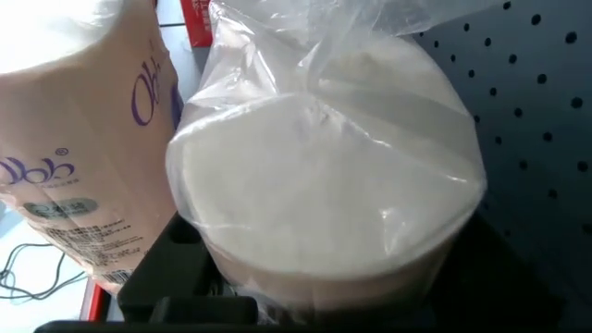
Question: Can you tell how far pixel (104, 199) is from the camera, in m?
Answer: That's 0.138 metres.

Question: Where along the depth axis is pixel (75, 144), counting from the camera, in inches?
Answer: Roughly 4.5 inches.

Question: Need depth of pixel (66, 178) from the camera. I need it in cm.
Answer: The camera is 12.2 centimetres from pixel (66, 178).

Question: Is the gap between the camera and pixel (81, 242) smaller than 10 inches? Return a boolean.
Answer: true

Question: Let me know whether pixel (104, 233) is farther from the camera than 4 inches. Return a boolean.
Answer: true

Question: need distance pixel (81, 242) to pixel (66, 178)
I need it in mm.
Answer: Just about 49 millimetres.

